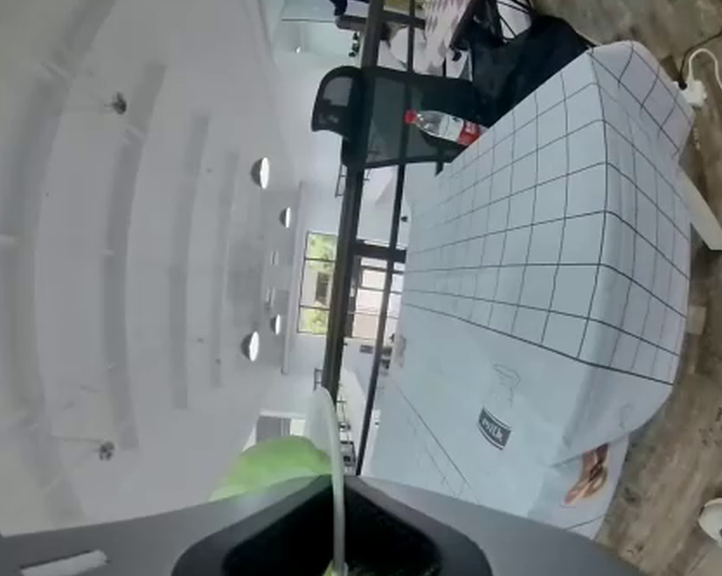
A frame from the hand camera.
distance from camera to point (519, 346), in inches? 15.1 in.
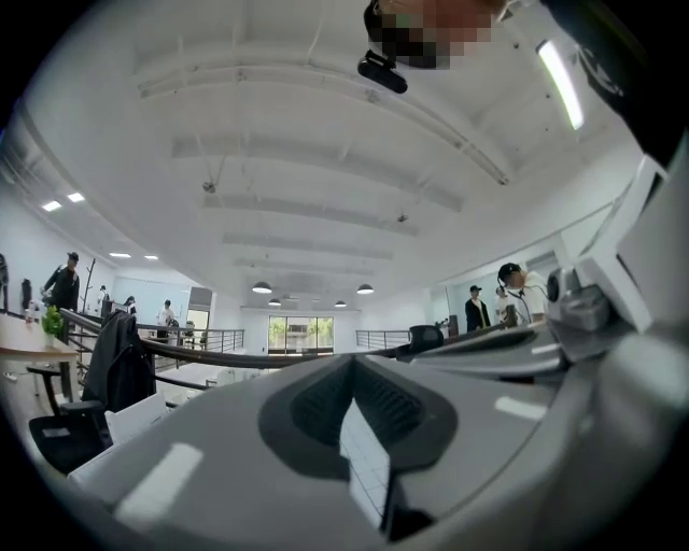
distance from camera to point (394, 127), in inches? 66.9 in.
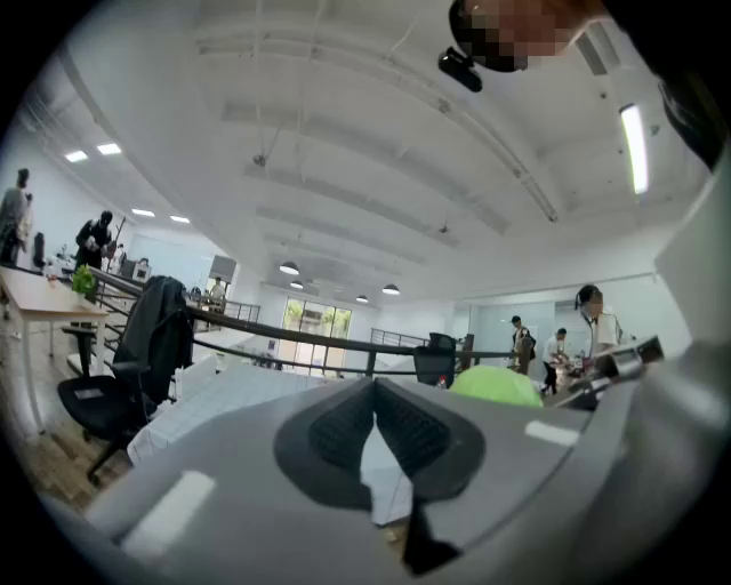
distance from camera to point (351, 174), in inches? 107.7 in.
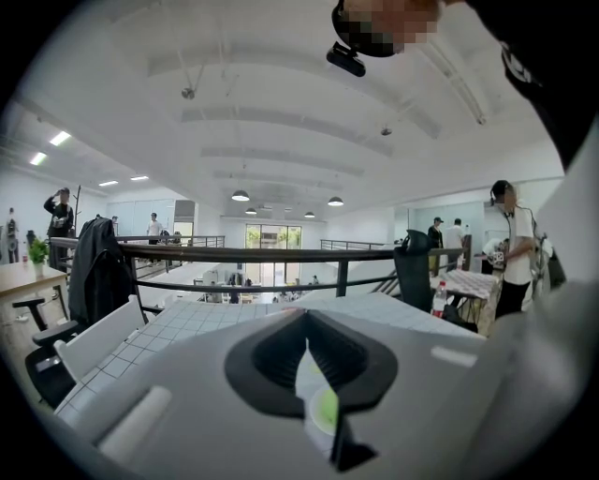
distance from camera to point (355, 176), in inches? 179.6 in.
